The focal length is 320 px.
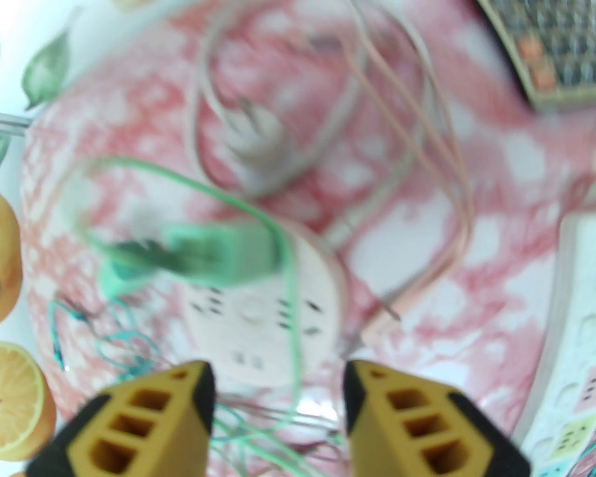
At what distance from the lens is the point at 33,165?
0.368 meters

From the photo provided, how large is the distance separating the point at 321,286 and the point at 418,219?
0.064m

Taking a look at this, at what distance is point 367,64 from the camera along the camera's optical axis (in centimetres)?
16.5

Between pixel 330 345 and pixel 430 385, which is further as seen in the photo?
pixel 330 345

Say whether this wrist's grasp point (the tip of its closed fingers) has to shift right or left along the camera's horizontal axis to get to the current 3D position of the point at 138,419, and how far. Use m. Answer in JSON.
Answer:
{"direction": "left", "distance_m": 0.036}

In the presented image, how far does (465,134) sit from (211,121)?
0.169 m

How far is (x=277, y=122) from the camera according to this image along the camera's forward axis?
16.9cm

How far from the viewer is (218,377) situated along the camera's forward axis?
21.4 centimetres

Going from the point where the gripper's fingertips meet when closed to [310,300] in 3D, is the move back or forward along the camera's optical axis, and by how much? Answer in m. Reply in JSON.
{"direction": "forward", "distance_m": 0.063}

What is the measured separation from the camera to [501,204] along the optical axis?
13.6 centimetres

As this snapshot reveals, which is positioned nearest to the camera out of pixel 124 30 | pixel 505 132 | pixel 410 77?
pixel 505 132

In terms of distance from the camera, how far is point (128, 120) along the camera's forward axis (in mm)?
252

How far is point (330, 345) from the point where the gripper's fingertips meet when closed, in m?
0.067

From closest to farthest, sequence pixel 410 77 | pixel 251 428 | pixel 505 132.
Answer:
pixel 505 132, pixel 410 77, pixel 251 428

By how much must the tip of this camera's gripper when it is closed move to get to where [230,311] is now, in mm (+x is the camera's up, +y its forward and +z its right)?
(0, 83, -30)

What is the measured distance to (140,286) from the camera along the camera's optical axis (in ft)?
0.807

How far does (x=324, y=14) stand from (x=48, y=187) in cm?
39.4

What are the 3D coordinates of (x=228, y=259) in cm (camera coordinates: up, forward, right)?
(-1.2, 11.7, -1.9)

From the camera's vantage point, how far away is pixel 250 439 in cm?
20.4

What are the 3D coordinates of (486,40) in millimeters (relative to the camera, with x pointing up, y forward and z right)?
(116, 130, 130)

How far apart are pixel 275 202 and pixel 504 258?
143 millimetres

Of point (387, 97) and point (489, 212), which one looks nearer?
point (489, 212)

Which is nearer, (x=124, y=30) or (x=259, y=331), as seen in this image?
(x=259, y=331)

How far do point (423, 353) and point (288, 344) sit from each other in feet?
0.261

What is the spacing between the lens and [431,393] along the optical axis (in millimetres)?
62

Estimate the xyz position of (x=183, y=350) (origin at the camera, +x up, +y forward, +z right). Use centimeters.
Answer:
(-10.0, 22.8, -7.6)

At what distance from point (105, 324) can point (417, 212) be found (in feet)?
0.992
